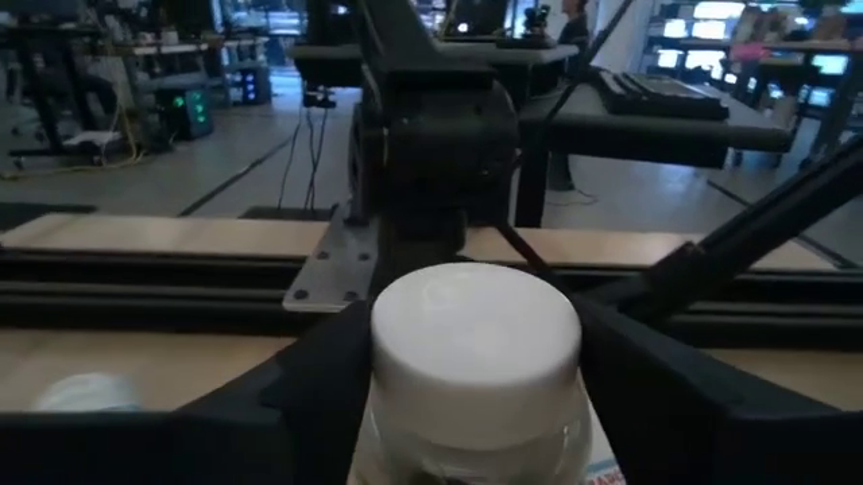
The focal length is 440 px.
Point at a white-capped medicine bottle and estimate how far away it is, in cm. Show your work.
Location: (475, 353)
Edges: (372, 373), (577, 373)
Apparent size = 577 - 372 = 205 px
Physical size ≈ 4.3 cm
Depth = focal length × physical size / apparent size = 440 × 4.3 / 205 = 9.2 cm
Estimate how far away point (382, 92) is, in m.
0.225
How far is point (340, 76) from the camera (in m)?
0.777
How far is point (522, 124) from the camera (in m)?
0.642
